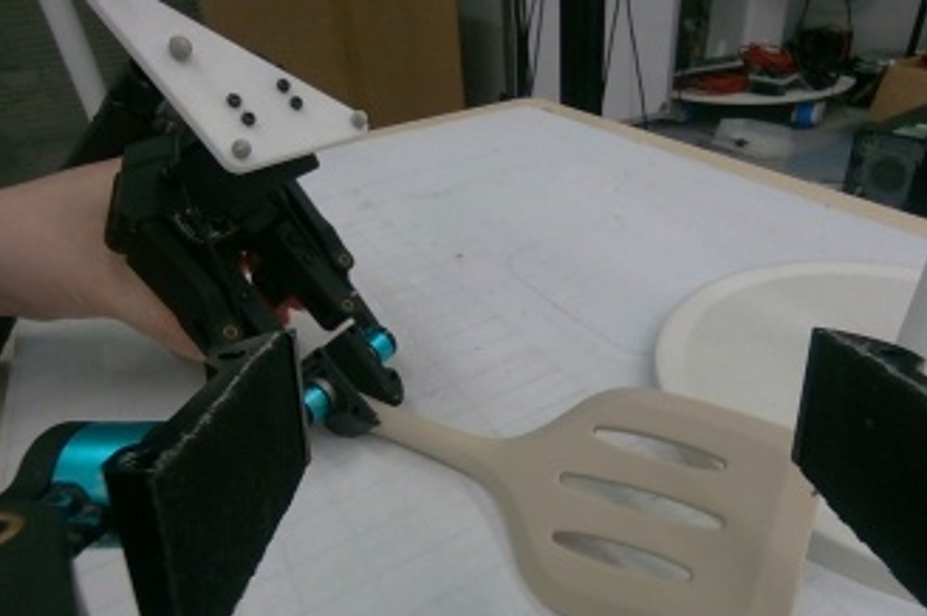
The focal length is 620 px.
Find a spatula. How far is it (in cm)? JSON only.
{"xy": [679, 580], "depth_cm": 17.3}
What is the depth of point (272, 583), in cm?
20.9
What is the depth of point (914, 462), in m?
0.074
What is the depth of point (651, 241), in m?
0.399
